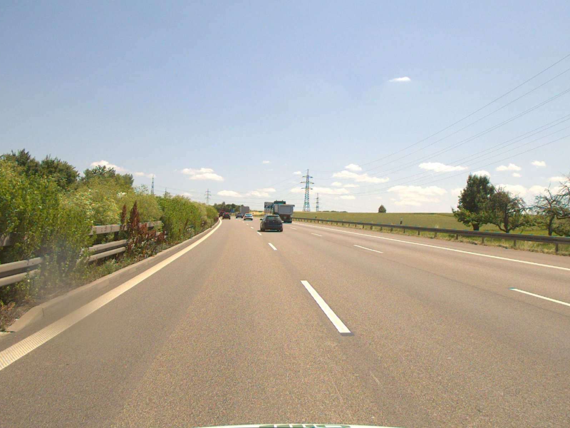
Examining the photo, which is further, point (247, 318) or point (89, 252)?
point (89, 252)

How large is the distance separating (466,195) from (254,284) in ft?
230

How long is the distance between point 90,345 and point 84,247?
15.9 feet

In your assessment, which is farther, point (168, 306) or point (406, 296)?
point (406, 296)

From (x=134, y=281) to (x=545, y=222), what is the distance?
56370 millimetres

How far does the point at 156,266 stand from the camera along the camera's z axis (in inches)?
648

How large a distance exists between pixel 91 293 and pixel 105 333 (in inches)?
149

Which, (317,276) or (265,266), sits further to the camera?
(265,266)

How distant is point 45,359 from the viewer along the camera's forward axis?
6.01m

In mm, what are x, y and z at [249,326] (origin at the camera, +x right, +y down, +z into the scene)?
(-489, 1463, 7844)

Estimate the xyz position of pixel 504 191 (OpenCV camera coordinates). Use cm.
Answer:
(2638, -259, 6956)

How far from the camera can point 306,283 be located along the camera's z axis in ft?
43.1

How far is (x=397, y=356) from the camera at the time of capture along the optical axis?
6.26 m

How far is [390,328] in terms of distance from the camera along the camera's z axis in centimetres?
778

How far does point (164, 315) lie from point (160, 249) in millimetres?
12694

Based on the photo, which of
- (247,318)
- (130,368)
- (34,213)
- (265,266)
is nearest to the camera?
(130,368)

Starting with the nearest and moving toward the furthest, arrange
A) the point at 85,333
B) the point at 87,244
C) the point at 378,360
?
1. the point at 378,360
2. the point at 85,333
3. the point at 87,244

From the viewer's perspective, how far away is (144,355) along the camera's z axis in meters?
6.20

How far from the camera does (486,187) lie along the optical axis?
76894 mm

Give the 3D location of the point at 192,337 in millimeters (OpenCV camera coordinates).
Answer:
(-1147, 1456, 7132)

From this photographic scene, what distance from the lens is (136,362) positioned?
588 cm

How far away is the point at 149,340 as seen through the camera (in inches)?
272

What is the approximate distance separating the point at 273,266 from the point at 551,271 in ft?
25.5
